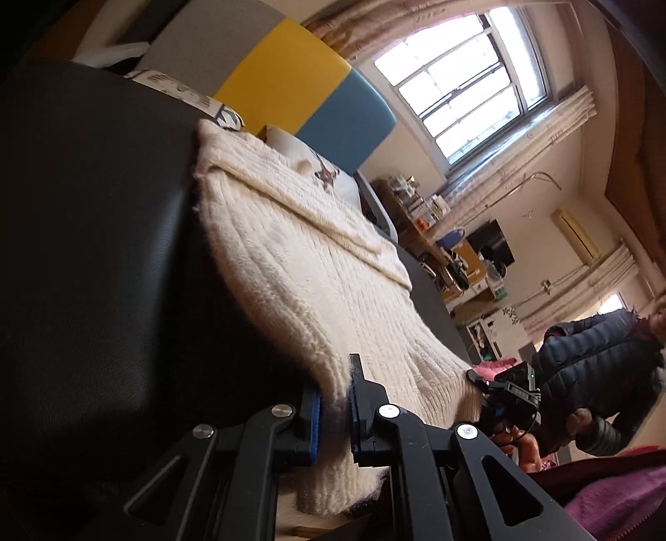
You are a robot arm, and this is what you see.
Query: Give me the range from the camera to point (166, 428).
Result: 12.3 centimeters
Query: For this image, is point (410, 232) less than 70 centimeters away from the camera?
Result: No
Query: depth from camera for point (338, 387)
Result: 10.7 centimeters
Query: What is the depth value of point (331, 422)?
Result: 10.0 centimeters
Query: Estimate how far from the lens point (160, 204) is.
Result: 21.2 centimeters
